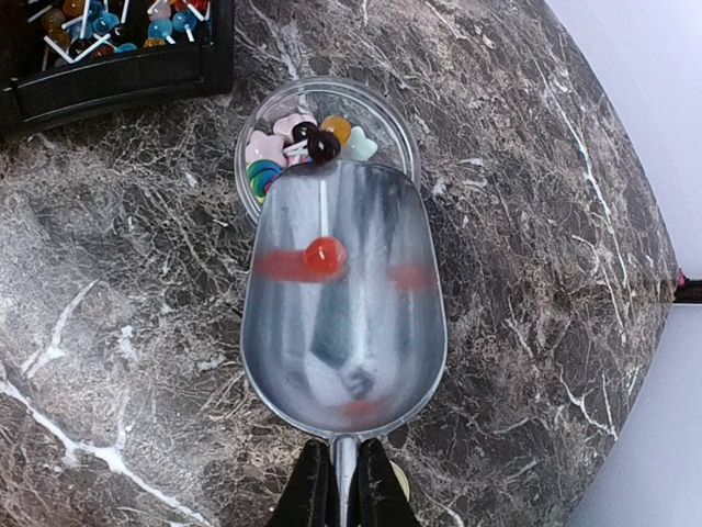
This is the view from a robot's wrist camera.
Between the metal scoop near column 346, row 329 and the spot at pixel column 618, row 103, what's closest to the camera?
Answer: metal scoop near column 346, row 329
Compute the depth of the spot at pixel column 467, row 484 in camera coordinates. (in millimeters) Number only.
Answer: 250
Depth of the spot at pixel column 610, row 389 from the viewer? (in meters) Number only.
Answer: 0.328
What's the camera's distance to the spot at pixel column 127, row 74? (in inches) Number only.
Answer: 5.4
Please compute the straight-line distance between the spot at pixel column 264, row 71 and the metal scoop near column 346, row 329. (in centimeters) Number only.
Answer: 17.7
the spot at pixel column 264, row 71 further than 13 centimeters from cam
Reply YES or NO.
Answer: YES.
